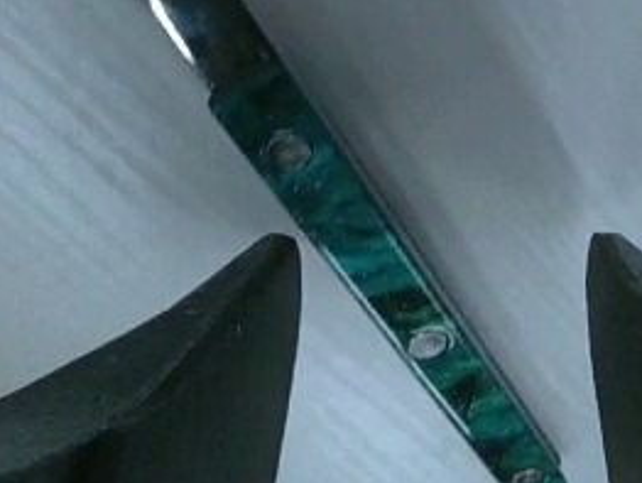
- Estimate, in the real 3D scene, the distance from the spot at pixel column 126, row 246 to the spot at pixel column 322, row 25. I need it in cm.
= 5.0
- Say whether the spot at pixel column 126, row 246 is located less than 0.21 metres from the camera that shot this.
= Yes.
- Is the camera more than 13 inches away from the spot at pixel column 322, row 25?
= No.
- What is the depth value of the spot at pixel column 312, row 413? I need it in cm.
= 18.7
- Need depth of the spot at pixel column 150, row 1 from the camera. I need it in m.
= 0.121
